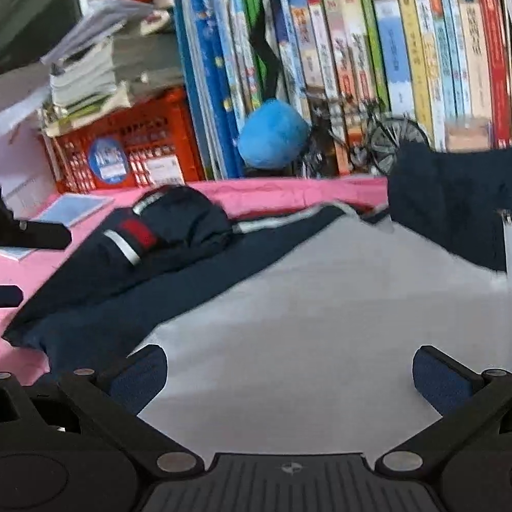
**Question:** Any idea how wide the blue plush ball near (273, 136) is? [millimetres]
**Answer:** 76 mm.

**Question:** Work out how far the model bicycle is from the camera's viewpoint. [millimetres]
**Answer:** 392 mm.

